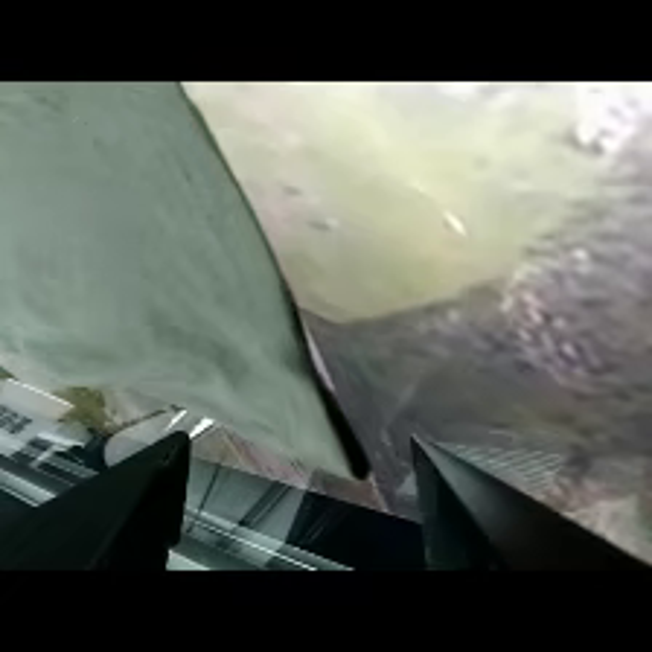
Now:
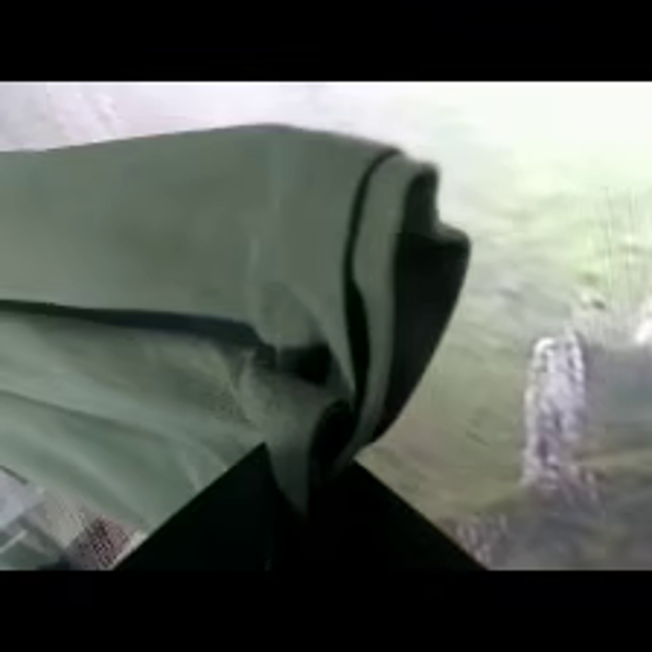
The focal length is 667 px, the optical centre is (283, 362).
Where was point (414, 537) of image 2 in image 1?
on the gripper
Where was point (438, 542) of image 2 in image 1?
on the gripper
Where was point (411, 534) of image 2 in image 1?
on the gripper
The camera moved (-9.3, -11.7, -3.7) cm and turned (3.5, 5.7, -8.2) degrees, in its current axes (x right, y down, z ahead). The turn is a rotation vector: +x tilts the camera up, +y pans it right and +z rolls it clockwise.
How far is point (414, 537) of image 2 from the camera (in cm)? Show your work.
In image 1: it moves with the camera, so can't triangulate
Depth by eye ~ 10.8 cm
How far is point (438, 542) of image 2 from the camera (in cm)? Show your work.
In image 1: it moves with the camera, so can't triangulate
Depth by eye ~ 10.8 cm
